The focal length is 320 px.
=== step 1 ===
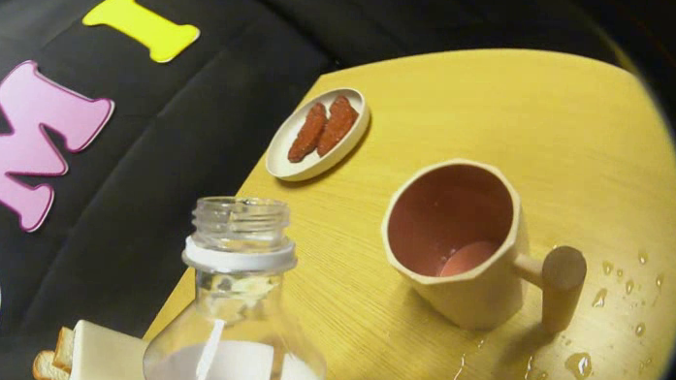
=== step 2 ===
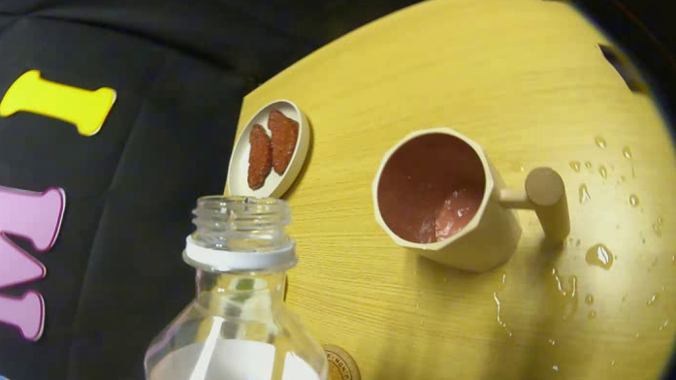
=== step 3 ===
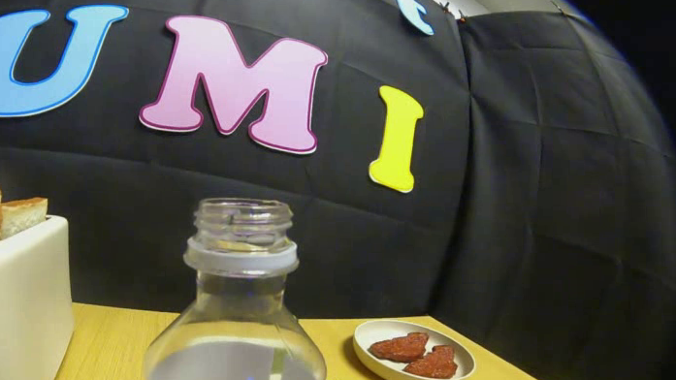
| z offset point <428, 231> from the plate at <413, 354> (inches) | 20.3 |
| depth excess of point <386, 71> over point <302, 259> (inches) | 6.8 |
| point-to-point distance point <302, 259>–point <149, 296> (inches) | 12.6 |
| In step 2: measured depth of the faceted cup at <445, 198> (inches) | 10.1 |
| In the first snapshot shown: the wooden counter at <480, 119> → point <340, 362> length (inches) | 13.2 |
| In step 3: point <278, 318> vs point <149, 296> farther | point <149, 296> |
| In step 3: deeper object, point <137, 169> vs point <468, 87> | point <468, 87> |
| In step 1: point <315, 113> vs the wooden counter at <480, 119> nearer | wooden counter at <480, 119> |
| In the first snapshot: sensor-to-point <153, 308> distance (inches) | 22.4 |
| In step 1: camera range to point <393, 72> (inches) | 22.4 |
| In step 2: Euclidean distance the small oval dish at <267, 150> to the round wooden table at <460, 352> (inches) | 17.1 |
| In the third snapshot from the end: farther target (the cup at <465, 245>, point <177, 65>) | point <177, 65> |
